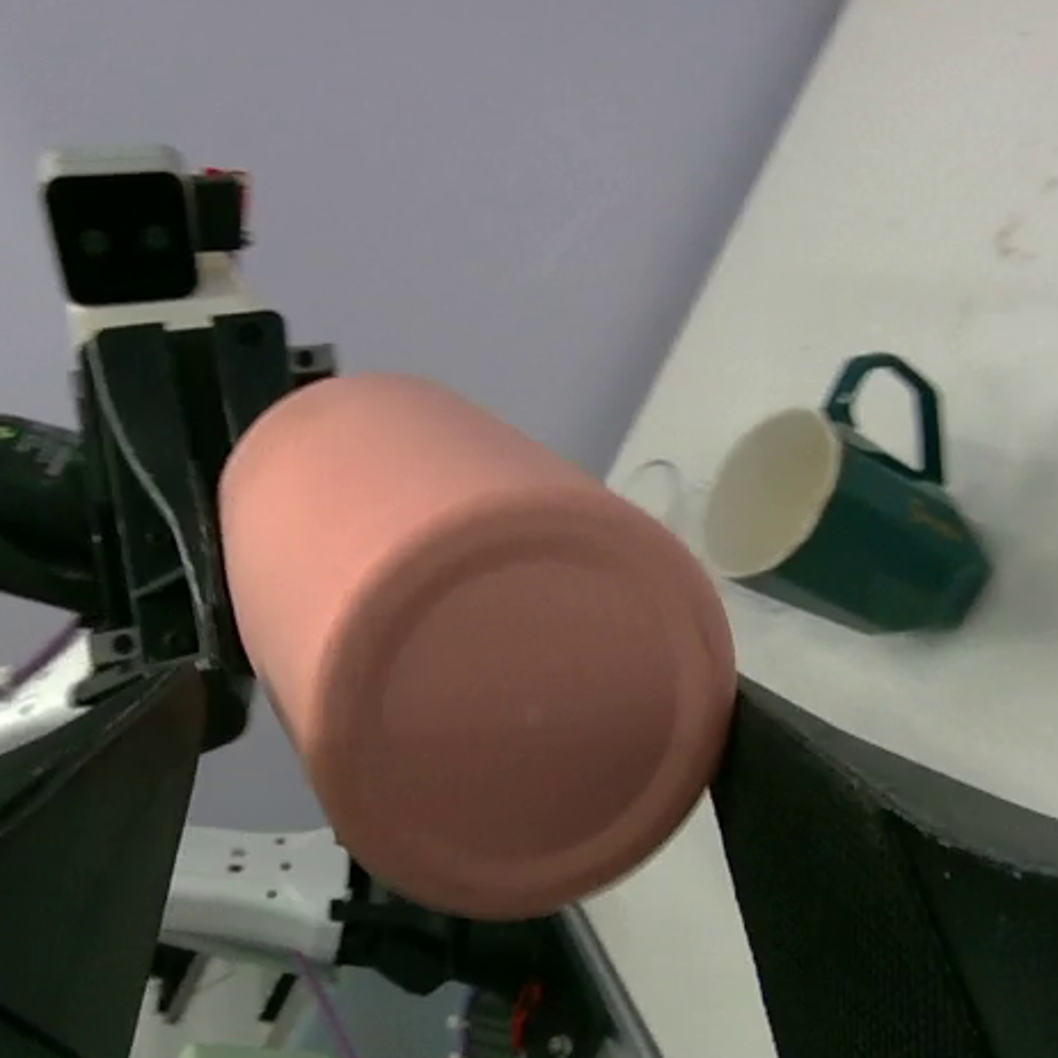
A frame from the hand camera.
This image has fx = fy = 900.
<question>Sweeping your eyes across the image from right to left, which do you reach first, the pink cup near [491, 653] or the teal cup near [853, 534]?</question>
<answer>the teal cup</answer>
<question>In image pixels, stepping by dx = x of the teal cup near [853, 534] minus x of the pink cup near [491, 653] moves you which way, left or right?</question>
<answer>right</answer>
<question>Using a depth slice that isolates whichever of the pink cup near [491, 653] and the teal cup near [853, 534] is nearer, would the slice contain the teal cup near [853, 534]?</question>
<answer>no</answer>
